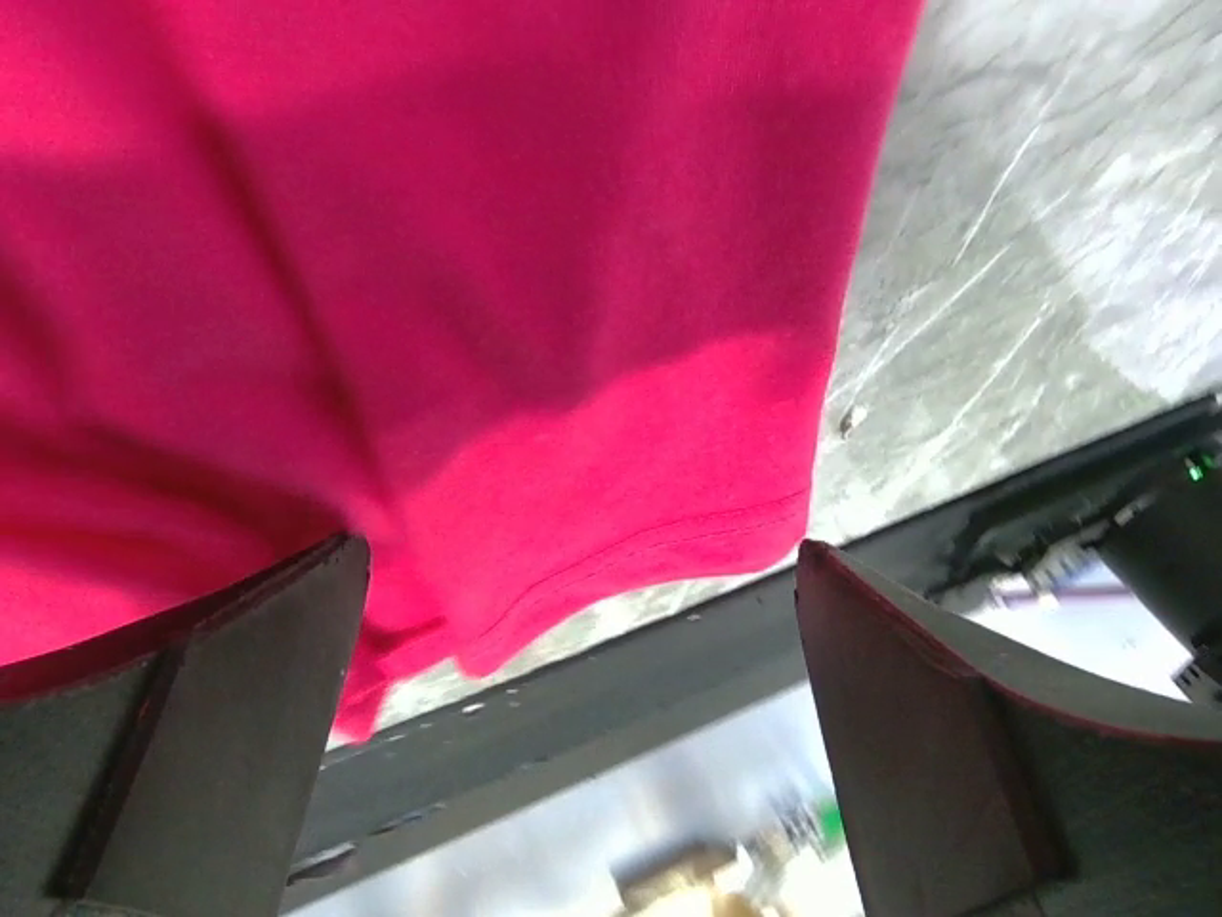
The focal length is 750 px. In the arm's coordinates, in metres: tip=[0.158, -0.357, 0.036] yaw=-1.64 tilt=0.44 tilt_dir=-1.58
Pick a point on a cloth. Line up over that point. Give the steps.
Cloth: at (468, 285)
Going straight down, the gripper lands at: (550, 497)
Gap right in the picture ≈ -0.010 m
Gap up in the picture ≈ 0.056 m
Picture right, in the arm's axes = (cos(yaw), sin(yaw)) = (cos(-1.64), sin(-1.64)) = (-0.069, -0.998)
Picture up, in the arm's axes = (-sin(yaw), cos(yaw)) = (0.998, -0.069)
Move = gap right × picture right + gap up × picture up = -0.010 × (-0.069, -0.998) + 0.056 × (0.998, -0.069) = (0.057, 0.006) m
New position = tip + move = (0.158, -0.357) + (0.057, 0.006) = (0.215, -0.351) m
Distance to move = √(0.057² + 0.006²) = 0.057 m
Lined up to begin with (within 0.02 m)? 0.057 ≥ 0.02, so no
